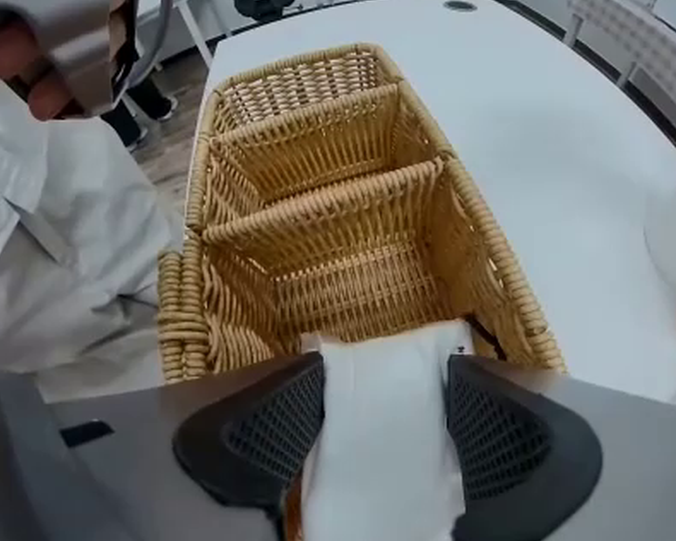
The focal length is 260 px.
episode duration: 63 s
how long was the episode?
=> 63 s
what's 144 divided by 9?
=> 16
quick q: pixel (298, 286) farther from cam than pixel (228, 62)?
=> nope
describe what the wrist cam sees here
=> A gripper with dark, mesh-textured fingers is holding a soft white item at the bottom of the frame. Just beyond it is a tan woven container split into three compartments, on a white surface. Someone in light-coloured clothing is on the left, with part of another device visible at the top left.
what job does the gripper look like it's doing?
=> moving a white item into or out of a basket
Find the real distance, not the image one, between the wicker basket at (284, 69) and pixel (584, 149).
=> 295 mm
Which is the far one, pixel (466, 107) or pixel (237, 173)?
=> pixel (466, 107)
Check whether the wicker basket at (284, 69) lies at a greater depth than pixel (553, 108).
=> nope
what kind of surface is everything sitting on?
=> a smooth white tabletop
